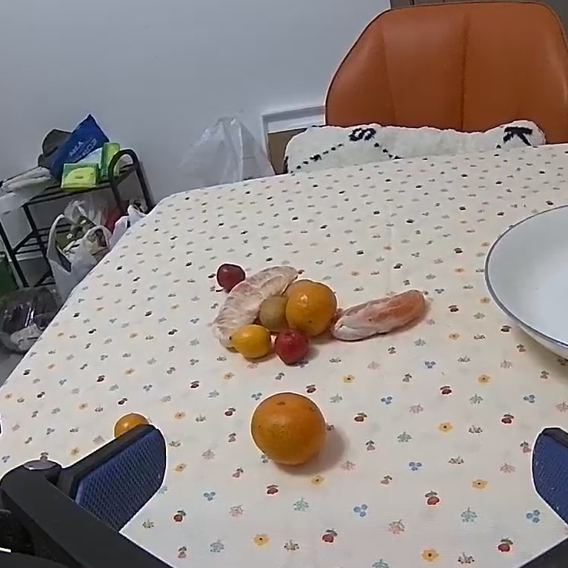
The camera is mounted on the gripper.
Q1. Jaw opening for the small orange at column 289, row 425? Tell me briefly.
A1. To grasp the small orange at column 289, row 425, the gripper must open about 43 mm.

